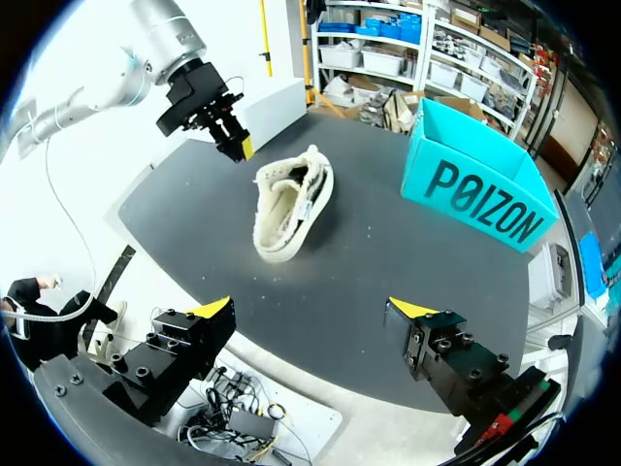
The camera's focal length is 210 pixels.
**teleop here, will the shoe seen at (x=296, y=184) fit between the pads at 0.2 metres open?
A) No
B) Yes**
B

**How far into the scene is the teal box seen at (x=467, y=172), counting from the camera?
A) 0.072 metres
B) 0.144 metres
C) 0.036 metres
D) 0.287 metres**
D

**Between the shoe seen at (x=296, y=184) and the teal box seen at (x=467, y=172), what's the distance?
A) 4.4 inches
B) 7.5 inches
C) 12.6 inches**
C

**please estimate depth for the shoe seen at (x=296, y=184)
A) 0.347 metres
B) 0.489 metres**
A

